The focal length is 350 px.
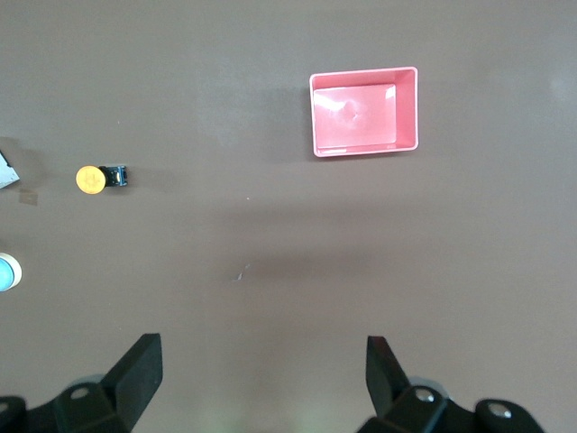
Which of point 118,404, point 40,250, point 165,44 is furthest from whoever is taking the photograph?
point 40,250

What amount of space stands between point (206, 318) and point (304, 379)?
0.683ft

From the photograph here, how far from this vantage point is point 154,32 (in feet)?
1.673

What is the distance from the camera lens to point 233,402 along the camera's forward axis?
0.638 metres

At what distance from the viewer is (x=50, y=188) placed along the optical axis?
0.554m

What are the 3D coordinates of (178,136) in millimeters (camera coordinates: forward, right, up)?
(541, -174, 126)

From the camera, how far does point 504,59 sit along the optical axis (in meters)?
0.526

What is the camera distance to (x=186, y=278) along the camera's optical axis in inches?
23.15

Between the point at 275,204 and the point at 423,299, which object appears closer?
the point at 275,204

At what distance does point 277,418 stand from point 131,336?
30.6cm

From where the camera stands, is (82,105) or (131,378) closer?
(131,378)

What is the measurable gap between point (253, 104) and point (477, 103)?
34.7cm

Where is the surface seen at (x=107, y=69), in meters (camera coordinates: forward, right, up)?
(0.519, -0.275, 0.224)

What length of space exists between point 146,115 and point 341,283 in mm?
413

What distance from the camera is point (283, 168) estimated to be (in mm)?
554

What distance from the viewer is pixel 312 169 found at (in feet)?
1.820

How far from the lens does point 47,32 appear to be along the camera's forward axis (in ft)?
1.663

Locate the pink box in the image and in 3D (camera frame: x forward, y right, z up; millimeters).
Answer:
(409,108), at (487, 167, 153)
